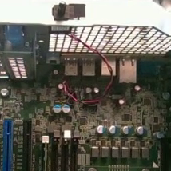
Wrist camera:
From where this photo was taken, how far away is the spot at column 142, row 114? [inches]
13.7 in
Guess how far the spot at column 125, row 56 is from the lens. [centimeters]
32.0 cm
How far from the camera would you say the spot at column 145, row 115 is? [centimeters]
34.7 cm
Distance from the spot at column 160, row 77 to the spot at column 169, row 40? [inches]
3.3 in
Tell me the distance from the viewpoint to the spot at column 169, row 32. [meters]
0.216 m
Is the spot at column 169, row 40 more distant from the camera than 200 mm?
yes
